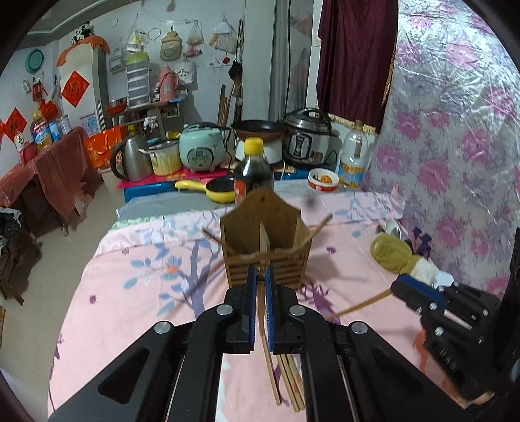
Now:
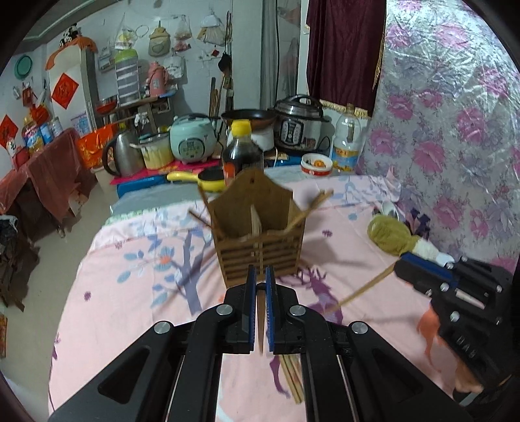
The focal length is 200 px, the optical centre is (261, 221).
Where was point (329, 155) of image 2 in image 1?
[335, 170]
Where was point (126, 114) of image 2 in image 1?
[135, 117]
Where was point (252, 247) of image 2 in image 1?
[259, 263]
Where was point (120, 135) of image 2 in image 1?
[130, 140]
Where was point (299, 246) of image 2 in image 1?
[304, 263]
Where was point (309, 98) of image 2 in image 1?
[318, 112]
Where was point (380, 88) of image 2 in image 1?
[389, 105]
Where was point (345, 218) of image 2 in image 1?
[349, 235]
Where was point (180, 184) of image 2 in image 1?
[187, 192]
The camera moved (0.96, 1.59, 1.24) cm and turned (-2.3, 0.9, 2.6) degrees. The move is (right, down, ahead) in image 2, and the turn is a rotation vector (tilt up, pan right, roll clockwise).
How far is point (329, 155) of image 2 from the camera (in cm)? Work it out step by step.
Same point in image 1: (335, 170)
Lens distortion: too large to triangulate
Estimated depth ≈ 98.0 cm
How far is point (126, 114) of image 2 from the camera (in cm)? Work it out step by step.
Same point in image 1: (135, 117)
Lens distortion: too large to triangulate
Estimated depth ≈ 145.9 cm
